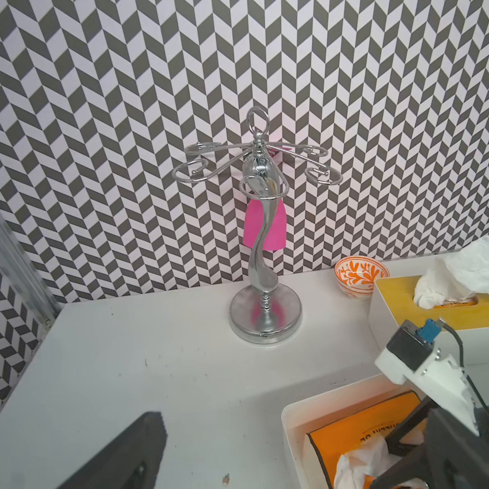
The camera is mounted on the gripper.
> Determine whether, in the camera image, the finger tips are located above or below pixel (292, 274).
The finger tips appear below pixel (292, 274) in the camera image.
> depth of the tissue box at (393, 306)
The distance from the camera to the tissue box at (393, 306) is 17.7 inches.
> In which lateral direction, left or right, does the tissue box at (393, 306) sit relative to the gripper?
Compared with the jaws, the tissue box at (393, 306) is off to the right.
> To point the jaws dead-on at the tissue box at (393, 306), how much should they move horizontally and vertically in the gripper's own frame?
To center the tissue box at (393, 306) on the tool axis, the gripper moves 7.1 inches to the right and 6.8 inches down.
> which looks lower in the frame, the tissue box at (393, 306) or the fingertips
The fingertips are lower in the frame.
